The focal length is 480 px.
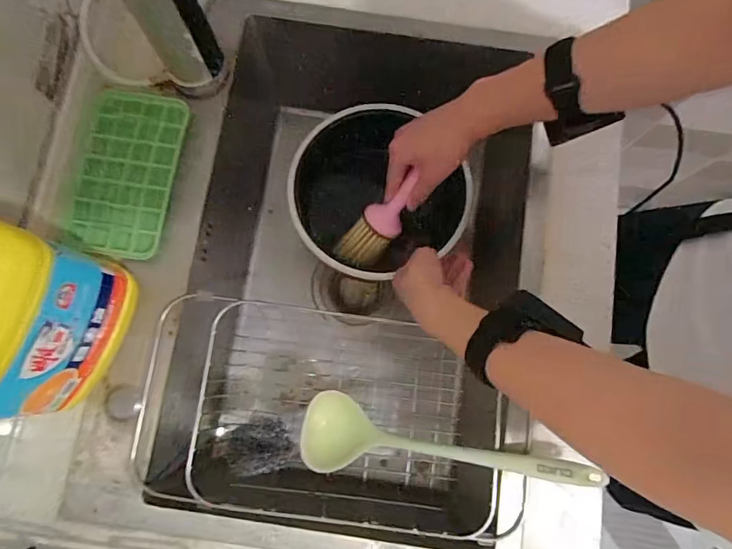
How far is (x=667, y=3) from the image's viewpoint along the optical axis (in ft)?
1.10

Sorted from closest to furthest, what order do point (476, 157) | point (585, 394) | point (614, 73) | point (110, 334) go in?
point (585, 394), point (614, 73), point (110, 334), point (476, 157)

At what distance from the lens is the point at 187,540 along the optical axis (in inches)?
18.25

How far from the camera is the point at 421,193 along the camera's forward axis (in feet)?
1.78

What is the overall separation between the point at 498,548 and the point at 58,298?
45.1 centimetres

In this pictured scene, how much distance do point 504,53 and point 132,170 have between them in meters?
0.44

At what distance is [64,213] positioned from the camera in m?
0.49

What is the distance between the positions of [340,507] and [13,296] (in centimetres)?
34.7

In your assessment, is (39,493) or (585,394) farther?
(39,493)

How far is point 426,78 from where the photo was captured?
1.954 feet

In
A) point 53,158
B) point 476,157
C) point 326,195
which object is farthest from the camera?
point 326,195

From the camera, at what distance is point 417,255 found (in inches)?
20.52

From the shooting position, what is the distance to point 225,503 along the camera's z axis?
46.2 centimetres

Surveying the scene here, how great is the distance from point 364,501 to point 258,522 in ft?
0.36

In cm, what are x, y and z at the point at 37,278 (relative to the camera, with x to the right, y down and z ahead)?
(-24.1, 0.3, 34.9)

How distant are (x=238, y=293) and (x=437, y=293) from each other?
351 mm

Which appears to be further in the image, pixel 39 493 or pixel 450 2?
pixel 450 2

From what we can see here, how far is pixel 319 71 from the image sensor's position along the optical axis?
1.978 ft

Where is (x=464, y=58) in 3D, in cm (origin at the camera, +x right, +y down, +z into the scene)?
(11.8, -25.9, 57.2)

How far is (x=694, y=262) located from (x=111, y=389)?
59.5 cm

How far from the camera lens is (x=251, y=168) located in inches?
26.19

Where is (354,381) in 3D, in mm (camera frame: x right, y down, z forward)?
(-16, 151, 676)

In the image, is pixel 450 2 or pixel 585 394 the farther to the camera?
pixel 450 2
